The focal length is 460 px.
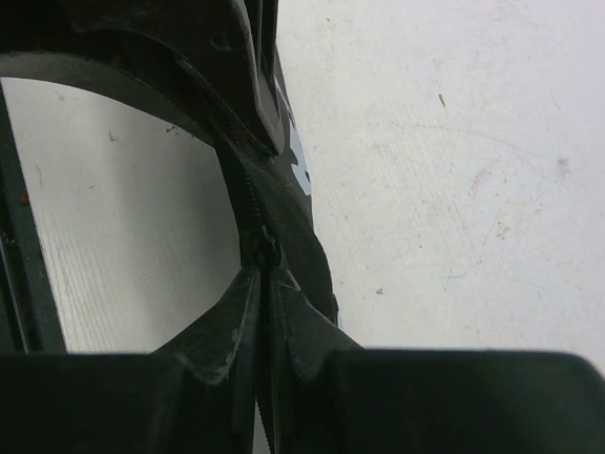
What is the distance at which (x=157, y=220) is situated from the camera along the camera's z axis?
0.320 meters

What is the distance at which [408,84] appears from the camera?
1.334ft

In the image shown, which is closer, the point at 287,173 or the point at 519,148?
the point at 287,173

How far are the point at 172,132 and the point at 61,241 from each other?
111 millimetres

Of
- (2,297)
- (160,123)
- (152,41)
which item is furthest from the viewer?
(160,123)

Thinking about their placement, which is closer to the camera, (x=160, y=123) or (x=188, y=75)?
(x=188, y=75)

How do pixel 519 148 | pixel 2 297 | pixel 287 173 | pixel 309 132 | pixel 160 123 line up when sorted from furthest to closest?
pixel 519 148, pixel 309 132, pixel 160 123, pixel 2 297, pixel 287 173

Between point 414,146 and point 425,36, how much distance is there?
115 mm

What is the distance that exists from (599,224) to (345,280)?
252 millimetres

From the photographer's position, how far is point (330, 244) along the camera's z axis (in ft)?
1.153

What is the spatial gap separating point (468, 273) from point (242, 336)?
1.056ft

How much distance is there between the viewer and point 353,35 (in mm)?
404

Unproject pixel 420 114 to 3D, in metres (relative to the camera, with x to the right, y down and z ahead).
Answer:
(0.102, -0.099, 0.403)

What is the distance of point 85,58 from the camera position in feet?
0.304

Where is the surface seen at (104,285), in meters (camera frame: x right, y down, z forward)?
(-0.134, 0.039, 0.301)

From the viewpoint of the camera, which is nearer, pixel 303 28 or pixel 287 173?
pixel 287 173

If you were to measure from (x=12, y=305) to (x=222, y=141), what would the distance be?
9.11 inches

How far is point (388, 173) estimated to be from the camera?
380 mm

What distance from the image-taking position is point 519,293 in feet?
1.265

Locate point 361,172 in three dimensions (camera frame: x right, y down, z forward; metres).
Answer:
(0.048, -0.044, 0.374)

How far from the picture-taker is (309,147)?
36.6 cm

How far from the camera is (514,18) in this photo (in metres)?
0.461

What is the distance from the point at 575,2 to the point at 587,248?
0.879ft
